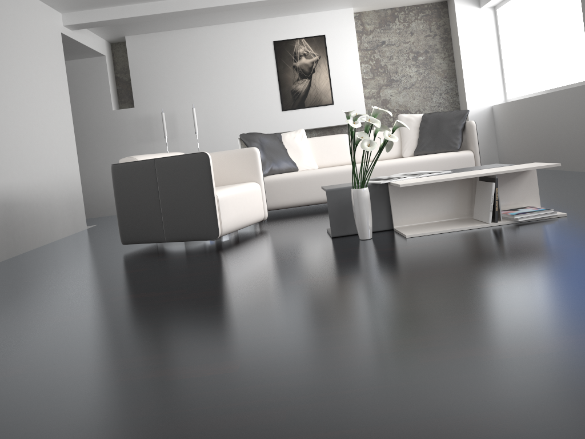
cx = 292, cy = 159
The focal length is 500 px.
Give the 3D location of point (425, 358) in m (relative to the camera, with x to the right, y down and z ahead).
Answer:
(0.35, 0.53, 1.33)

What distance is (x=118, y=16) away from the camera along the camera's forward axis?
5.82m

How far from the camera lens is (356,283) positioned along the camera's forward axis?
2.11 m

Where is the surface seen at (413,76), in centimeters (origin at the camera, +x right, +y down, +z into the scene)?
(180, -122, 745)

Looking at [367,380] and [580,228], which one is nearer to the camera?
[367,380]

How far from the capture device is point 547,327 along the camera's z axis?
142 centimetres

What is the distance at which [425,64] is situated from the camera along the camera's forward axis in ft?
24.4

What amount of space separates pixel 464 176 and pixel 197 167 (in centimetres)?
174

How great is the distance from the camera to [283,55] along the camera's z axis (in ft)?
23.5

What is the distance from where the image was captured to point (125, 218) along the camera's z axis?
12.3ft

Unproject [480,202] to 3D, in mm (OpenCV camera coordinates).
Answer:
(1156, 267, 3089)

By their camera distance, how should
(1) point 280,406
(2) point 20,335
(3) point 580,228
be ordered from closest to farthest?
(1) point 280,406
(2) point 20,335
(3) point 580,228

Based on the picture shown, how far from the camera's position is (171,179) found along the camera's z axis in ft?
11.7

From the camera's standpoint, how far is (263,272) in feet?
8.31

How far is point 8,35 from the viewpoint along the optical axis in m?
4.60

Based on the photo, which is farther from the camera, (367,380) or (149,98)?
(149,98)

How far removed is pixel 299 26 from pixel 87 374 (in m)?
6.23

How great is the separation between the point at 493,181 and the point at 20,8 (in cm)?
457

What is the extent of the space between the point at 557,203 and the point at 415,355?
2573mm

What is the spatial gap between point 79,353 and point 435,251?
5.43 feet

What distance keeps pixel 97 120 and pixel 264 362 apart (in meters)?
6.42

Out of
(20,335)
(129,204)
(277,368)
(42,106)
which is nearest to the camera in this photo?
(277,368)

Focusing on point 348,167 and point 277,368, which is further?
point 348,167
